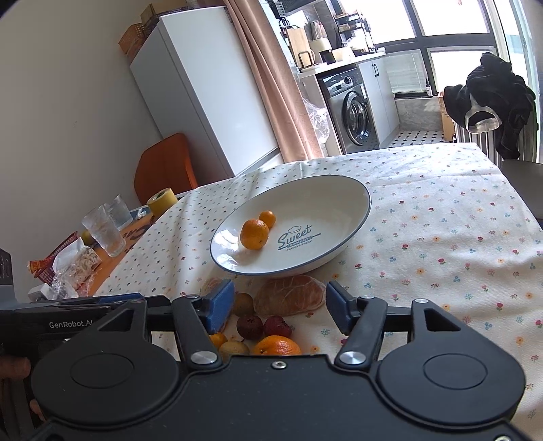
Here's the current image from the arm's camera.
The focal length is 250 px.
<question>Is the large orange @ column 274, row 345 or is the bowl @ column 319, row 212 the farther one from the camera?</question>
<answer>the bowl</answer>
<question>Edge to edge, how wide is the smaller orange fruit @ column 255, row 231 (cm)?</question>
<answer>3.6 centimetres</answer>
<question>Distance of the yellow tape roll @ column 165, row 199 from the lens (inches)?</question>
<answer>24.2 inches</answer>
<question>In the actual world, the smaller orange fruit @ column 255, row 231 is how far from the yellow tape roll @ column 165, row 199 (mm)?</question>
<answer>410 millimetres</answer>
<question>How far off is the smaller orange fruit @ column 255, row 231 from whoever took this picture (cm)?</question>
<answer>31.4 centimetres</answer>
